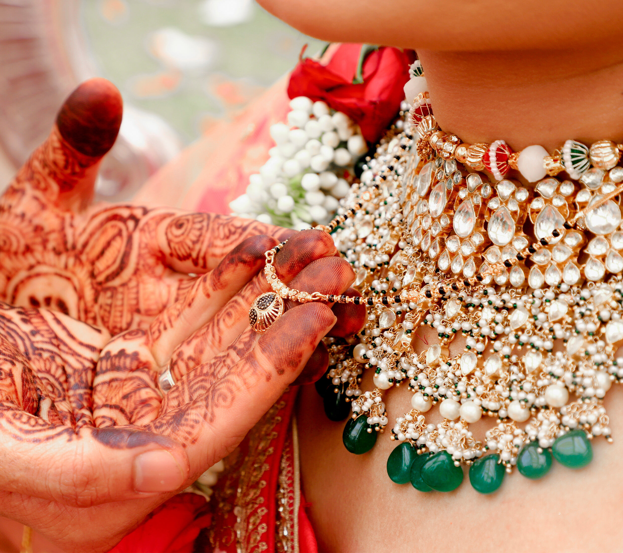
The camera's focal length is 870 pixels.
1. How wide must the gripper open to fit around the dark green bead located at (441, 472) (cm)? Answer in JSON.
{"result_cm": 1.3}
2. Would the red rose located at (361, 96) make it through a 10 centimeters-wide passage? Answer in JSON.
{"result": true}
3. Guess the length of the clear kundan stone located at (464, 219). Answer in cm. Answer in JSON.
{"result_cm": 1.3}
4. Which one's further back, the clear kundan stone located at (464, 219) or the red rose located at (361, 96)? Answer in JSON.
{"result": "red rose"}
5. Quick check: width of the clear kundan stone located at (464, 219) (cm)? Answer in JSON.
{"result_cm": 0.7}
